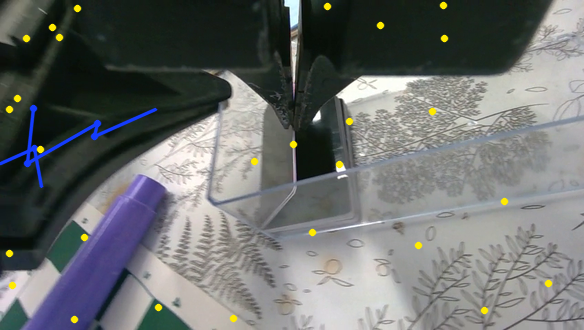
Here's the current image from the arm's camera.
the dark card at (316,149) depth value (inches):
7.4
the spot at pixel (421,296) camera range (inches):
5.4
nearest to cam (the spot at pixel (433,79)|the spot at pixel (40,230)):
spot at pixel (40,230)
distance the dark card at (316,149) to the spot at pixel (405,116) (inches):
2.4
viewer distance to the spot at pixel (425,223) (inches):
6.0
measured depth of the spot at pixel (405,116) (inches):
7.3
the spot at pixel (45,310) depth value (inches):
7.3
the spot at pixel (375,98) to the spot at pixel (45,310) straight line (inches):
10.0
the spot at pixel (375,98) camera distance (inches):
8.0
